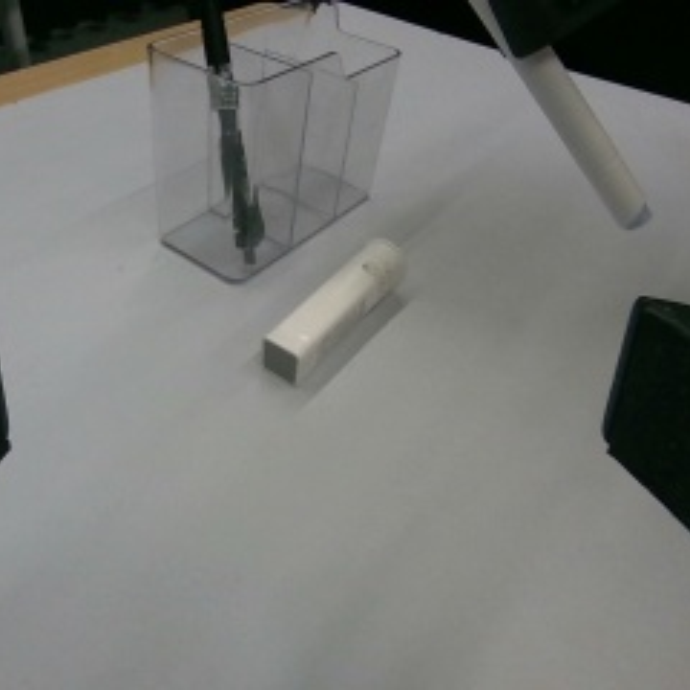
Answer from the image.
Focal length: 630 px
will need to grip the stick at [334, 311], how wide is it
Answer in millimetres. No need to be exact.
Just about 23 mm.
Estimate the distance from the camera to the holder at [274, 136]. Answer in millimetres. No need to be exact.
That's 272 mm.
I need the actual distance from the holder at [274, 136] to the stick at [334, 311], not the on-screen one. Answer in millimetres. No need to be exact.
The distance is about 81 mm.
